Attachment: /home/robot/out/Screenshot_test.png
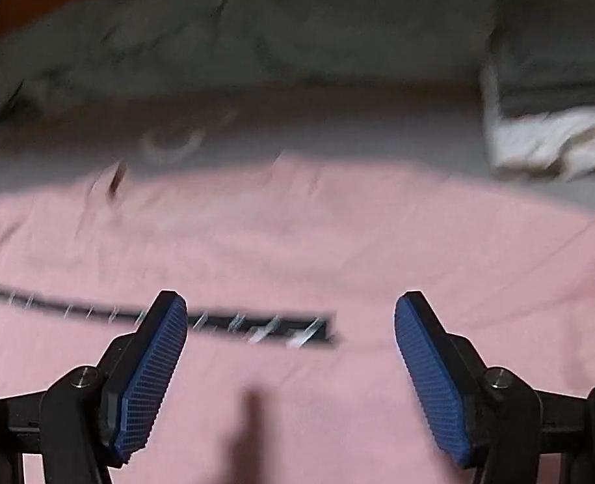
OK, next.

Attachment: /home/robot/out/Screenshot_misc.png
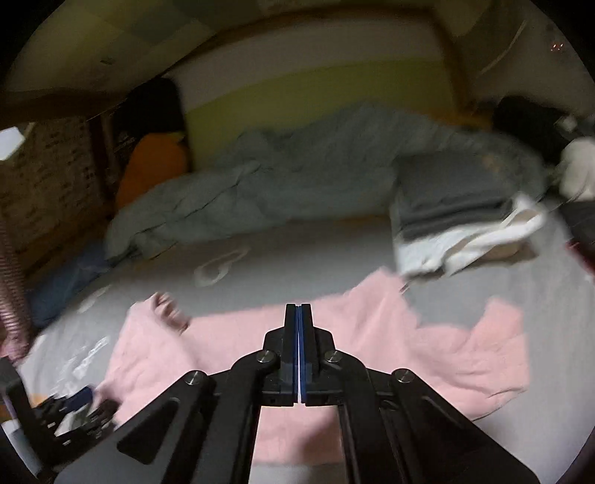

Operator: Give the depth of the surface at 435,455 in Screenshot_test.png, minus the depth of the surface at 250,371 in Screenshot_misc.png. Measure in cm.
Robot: 6.4 centimetres
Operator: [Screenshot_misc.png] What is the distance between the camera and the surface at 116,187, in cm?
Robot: 101.9 centimetres
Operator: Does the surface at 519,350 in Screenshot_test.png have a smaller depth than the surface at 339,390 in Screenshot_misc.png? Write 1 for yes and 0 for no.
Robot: 0
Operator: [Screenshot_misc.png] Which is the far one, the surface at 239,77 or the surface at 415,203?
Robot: the surface at 239,77
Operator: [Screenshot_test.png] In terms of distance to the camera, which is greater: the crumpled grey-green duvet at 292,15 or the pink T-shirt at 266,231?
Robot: the crumpled grey-green duvet
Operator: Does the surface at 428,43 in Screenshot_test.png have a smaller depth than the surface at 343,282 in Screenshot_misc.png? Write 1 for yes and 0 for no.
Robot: 0
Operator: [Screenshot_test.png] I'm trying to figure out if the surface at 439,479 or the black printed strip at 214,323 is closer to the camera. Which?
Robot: the surface at 439,479
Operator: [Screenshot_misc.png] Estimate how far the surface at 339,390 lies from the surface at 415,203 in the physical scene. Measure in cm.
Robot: 24.3 centimetres
